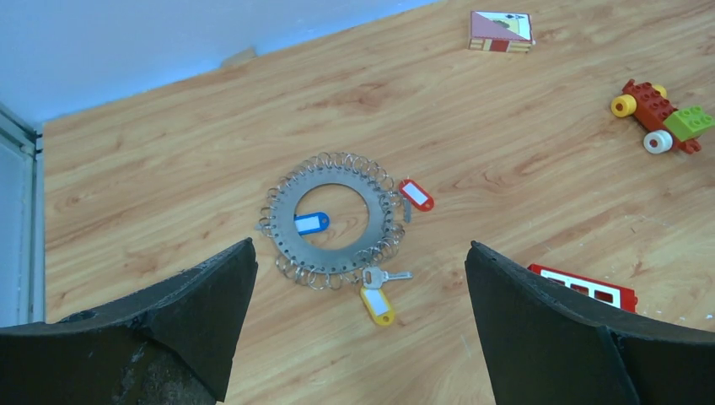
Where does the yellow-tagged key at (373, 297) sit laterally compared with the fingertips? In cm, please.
1.1 cm to the right
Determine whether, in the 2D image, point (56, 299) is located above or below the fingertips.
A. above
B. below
B
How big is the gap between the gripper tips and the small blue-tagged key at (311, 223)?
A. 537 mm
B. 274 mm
B
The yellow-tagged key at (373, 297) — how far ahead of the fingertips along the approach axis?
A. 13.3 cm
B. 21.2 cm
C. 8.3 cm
C
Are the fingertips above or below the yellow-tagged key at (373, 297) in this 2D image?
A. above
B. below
A
